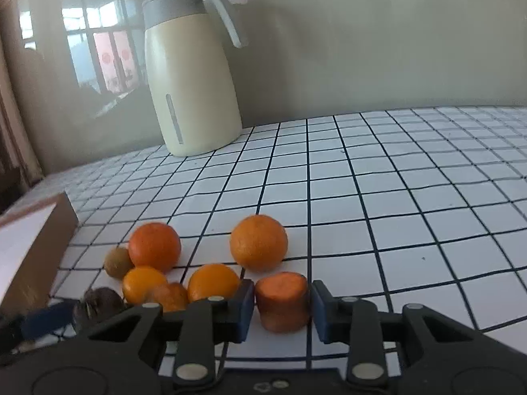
Operator: need width of the orange located at column 259, row 241
Use centimeters.
Robot: 3.9 cm
Operator: Is it the carrot chunk located at column 282, row 299 or the orange located at column 259, row 241 that's closer to the camera?
Robot: The carrot chunk
